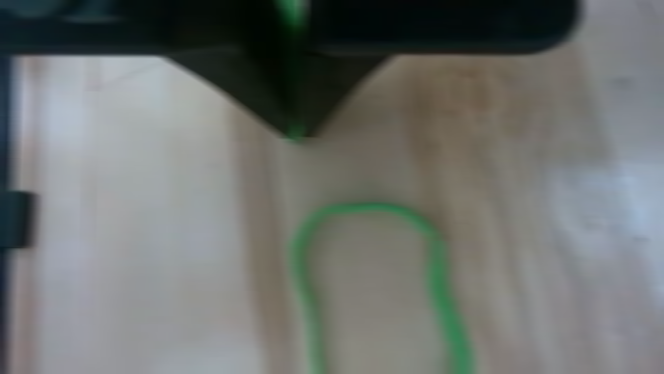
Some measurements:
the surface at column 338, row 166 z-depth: 9 cm
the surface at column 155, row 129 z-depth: 11 cm
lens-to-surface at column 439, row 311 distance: 7 cm
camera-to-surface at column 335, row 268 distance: 8 cm
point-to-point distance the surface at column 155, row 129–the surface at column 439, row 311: 10 cm
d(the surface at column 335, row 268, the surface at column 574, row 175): 6 cm
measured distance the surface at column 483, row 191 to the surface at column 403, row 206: 2 cm
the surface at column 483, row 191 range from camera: 8 cm
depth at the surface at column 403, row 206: 8 cm
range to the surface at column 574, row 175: 7 cm
